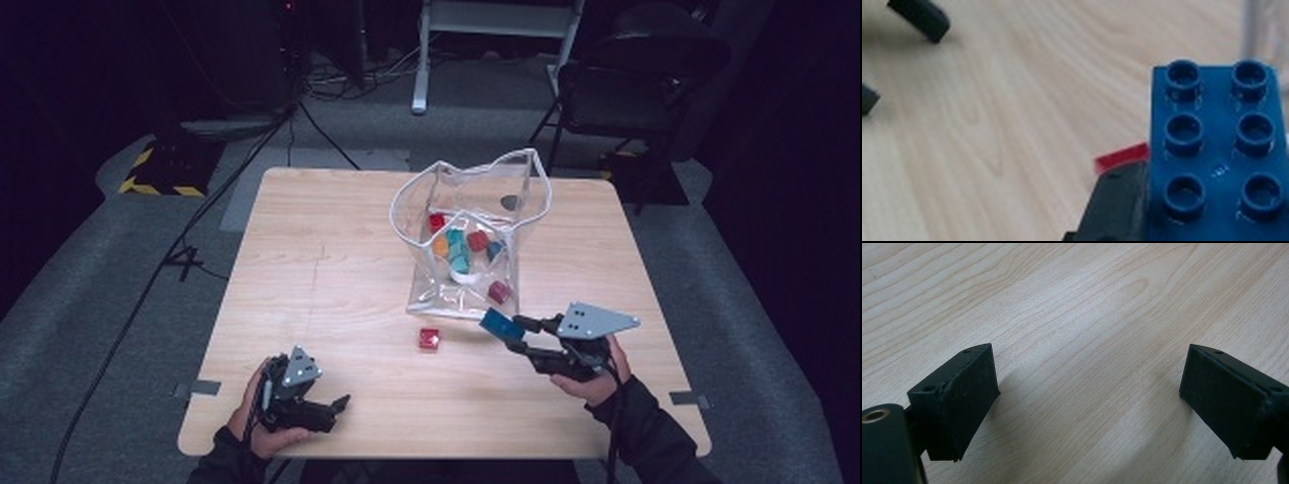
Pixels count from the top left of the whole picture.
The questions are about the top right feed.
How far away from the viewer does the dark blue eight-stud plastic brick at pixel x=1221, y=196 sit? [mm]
109mm
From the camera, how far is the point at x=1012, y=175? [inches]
11in
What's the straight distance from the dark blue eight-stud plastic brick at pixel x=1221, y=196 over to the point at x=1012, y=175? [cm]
19cm
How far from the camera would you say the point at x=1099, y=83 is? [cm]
34cm
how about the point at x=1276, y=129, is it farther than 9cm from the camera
yes
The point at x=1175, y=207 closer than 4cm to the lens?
no
